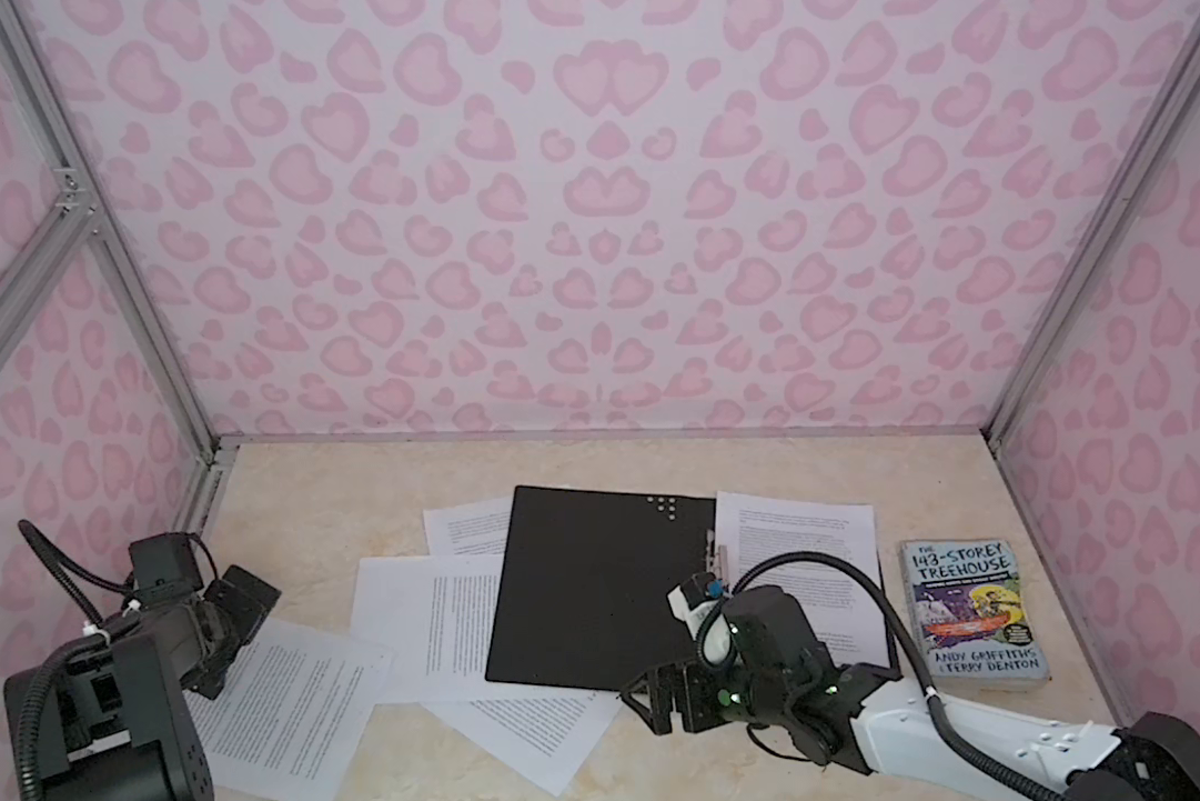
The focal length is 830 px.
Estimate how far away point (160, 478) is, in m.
1.17
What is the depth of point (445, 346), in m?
1.15
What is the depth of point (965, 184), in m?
0.98
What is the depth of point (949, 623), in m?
1.00
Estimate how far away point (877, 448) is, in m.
1.22
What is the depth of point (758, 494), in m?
1.18
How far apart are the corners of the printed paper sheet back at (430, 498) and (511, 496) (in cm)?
11.3
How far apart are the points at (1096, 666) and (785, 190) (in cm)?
70.5
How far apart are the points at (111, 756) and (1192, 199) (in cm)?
114.2
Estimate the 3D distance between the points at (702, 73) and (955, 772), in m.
0.73
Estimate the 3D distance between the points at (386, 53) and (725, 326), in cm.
53.5
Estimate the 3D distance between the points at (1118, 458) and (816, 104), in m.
0.57
